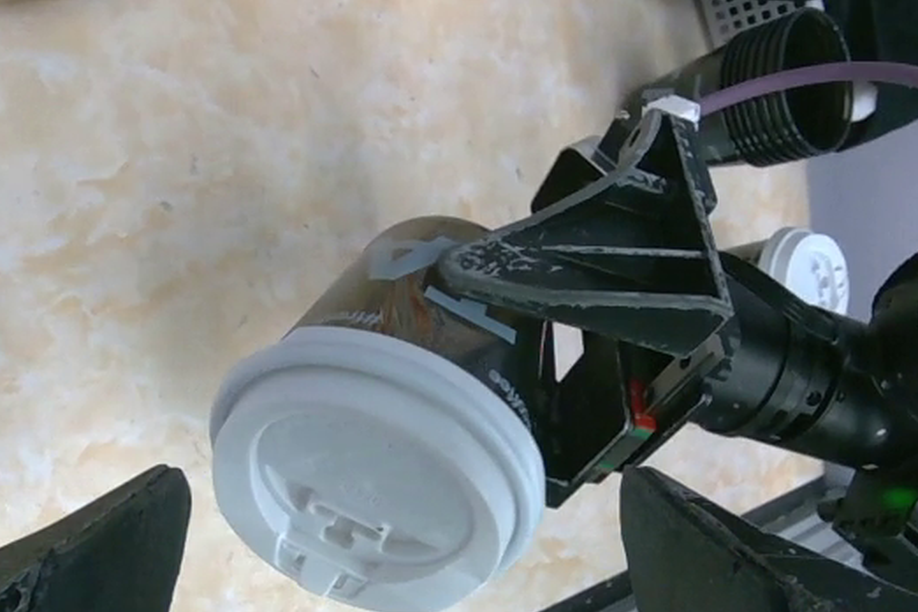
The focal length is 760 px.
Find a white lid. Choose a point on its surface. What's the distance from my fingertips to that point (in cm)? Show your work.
Where the fingertips would meet: at (401, 486), depth ≈ 14.9 cm
White lid: at (375, 456), depth ≈ 18.5 cm
Ahead = object depth - fingertip depth = 18.5 - 14.9 = 3.6 cm
Right of the fingertips ≈ -0.6 cm
Down from the fingertips ≈ -0.3 cm
Distance = √(ahead² + right² + down²) = √(3.6² + (-0.6)² + (-0.3)²) = 3.7 cm
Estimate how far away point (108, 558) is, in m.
0.109
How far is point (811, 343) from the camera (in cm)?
26.7
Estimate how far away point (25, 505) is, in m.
0.346
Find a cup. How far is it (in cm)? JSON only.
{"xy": [785, 127], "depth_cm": 45.7}
